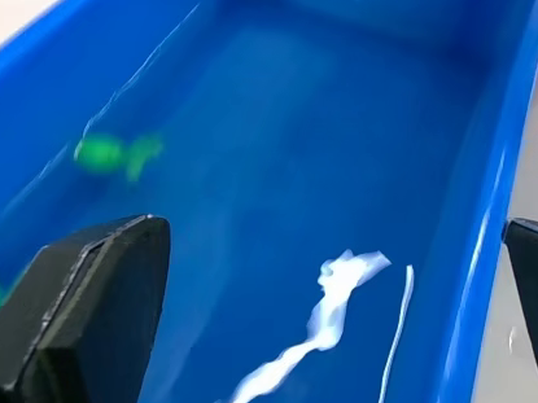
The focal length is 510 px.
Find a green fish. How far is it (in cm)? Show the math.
Pixel: (100, 153)
Opposite edges: (74, 157), (152, 158)
Apparent size = √((152 - 74)² + (158 - 157)²) = 78 px
Physical size ≈ 3.5 cm
Depth = focal length × physical size / apparent size = 510 × 3.5 / 78 = 22.9 cm
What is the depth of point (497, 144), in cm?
18.8
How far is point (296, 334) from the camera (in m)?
0.200
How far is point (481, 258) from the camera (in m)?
0.157
